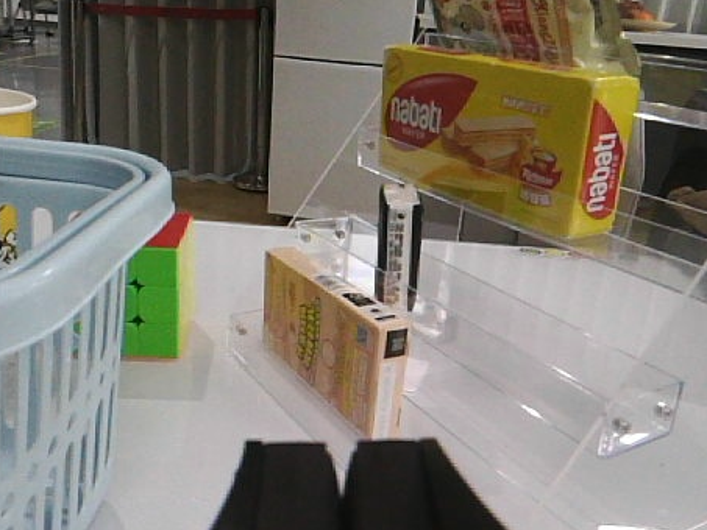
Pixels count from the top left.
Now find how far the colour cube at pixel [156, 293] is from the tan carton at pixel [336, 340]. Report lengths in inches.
5.8 in
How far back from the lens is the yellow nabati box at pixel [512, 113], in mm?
470 mm
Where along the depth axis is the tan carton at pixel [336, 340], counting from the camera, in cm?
49.9 cm
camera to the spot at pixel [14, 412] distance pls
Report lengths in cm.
25.5 cm
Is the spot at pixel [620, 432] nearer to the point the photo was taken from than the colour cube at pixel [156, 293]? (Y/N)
Y
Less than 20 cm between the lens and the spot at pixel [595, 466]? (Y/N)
N
